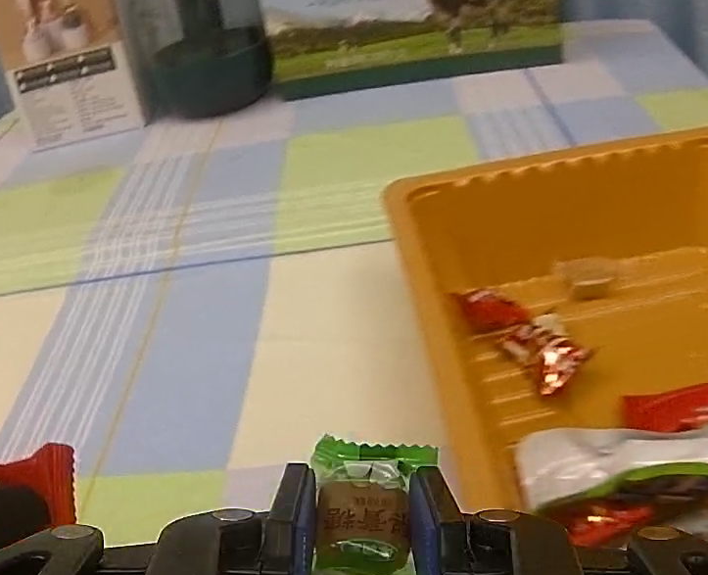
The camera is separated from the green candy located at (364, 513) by 130 mm.
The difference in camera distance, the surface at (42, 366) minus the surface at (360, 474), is 288 mm.
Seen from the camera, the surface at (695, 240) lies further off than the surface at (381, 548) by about 277 mm.
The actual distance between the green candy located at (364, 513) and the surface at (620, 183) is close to 317 mm.
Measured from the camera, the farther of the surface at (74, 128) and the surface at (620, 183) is the surface at (74, 128).
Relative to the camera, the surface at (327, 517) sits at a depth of 130 mm.
